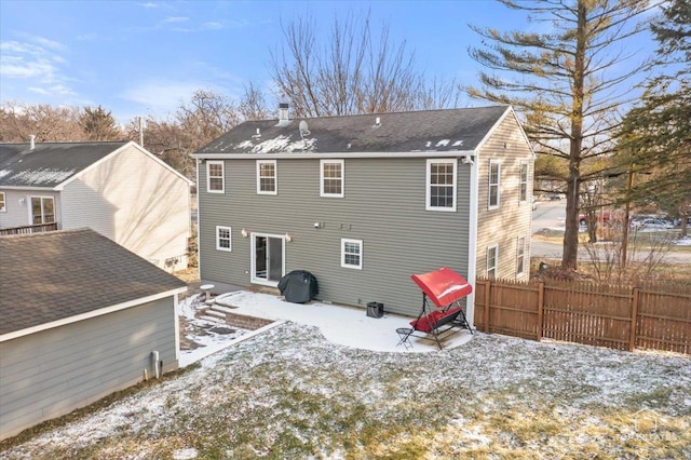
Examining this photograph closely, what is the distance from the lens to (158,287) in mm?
10055

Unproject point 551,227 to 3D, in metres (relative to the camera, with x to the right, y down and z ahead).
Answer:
(19.71, -0.26, 45.12)

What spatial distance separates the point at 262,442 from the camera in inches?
296

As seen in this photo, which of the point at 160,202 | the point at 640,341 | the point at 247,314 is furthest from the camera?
the point at 160,202

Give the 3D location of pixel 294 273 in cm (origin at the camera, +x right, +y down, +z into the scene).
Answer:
(-177, 151, 1623)

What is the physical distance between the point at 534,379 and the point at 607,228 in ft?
58.0

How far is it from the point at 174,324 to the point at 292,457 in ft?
15.6

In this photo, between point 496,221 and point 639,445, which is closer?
point 639,445

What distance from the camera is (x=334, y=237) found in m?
15.7

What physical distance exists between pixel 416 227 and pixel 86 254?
8736mm

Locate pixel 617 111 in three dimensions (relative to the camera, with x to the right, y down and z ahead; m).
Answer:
(11.98, -5.22, 20.78)

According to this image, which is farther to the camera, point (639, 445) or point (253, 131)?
point (253, 131)

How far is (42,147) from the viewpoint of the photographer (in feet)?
78.0

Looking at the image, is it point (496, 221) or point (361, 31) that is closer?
point (496, 221)

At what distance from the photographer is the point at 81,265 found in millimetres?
10188

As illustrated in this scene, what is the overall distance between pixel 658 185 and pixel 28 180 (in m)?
25.5

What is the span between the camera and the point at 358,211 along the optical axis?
49.8 feet

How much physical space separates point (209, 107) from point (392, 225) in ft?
120

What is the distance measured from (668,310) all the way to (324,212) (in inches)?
390

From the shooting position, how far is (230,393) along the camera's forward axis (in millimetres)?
9281

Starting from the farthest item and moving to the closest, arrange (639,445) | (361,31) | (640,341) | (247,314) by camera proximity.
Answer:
(361,31) > (247,314) > (640,341) > (639,445)

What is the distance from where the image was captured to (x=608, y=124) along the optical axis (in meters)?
21.1

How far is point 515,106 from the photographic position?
850 inches
